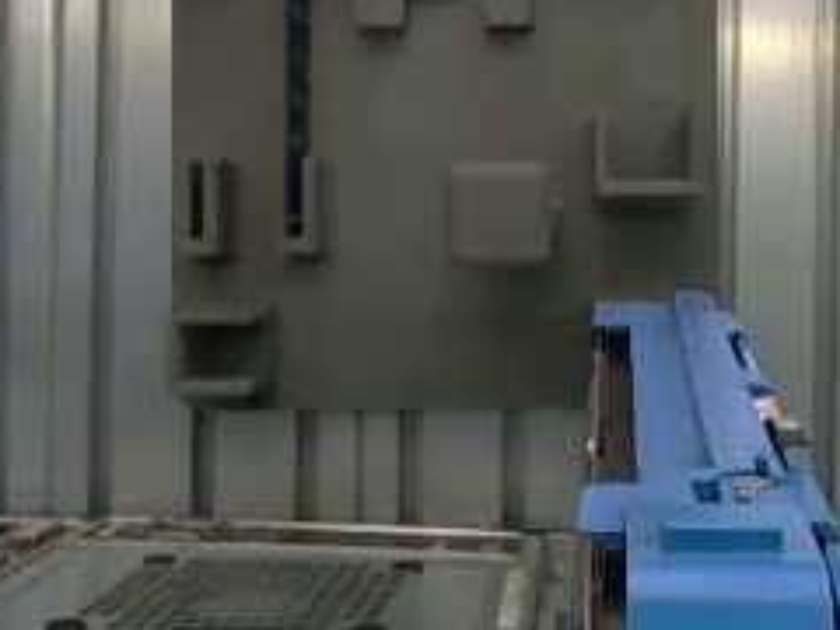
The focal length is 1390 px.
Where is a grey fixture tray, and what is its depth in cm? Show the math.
Pixel: (453, 64)
Endpoints: (176, 124), (715, 124)
Apparent span = 715 − 176 = 539 px
True span ≈ 20.5 cm
Depth = focal length × true span / apparent span = 1390 × 20.5 / 539 = 52.9 cm
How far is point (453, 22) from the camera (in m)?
0.529
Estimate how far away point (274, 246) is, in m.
0.524
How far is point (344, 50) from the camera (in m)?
0.529
